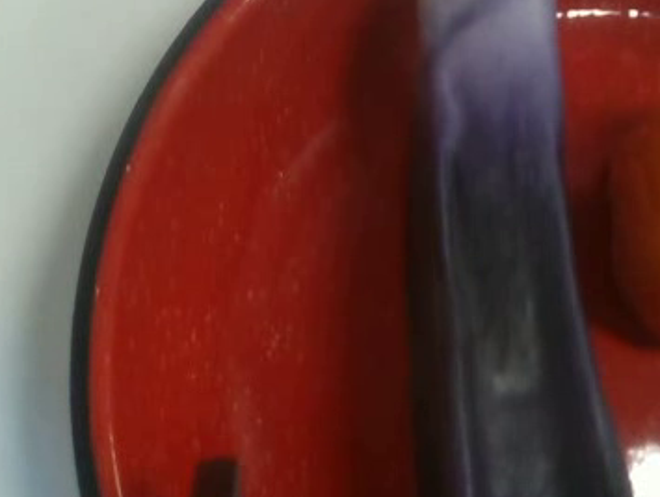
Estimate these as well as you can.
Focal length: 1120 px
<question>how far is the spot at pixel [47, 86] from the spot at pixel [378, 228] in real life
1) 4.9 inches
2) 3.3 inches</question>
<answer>2</answer>
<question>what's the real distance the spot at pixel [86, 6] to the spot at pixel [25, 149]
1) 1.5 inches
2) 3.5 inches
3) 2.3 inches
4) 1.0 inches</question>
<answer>1</answer>
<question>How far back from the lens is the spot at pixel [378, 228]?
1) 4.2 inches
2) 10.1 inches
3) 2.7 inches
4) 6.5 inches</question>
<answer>2</answer>
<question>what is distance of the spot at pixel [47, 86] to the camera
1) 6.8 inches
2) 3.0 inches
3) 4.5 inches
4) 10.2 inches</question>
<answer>4</answer>
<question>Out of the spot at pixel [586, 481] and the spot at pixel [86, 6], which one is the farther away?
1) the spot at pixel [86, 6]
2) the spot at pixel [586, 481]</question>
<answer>1</answer>
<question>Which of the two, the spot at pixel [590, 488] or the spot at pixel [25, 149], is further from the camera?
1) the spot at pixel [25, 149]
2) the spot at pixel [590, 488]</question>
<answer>1</answer>
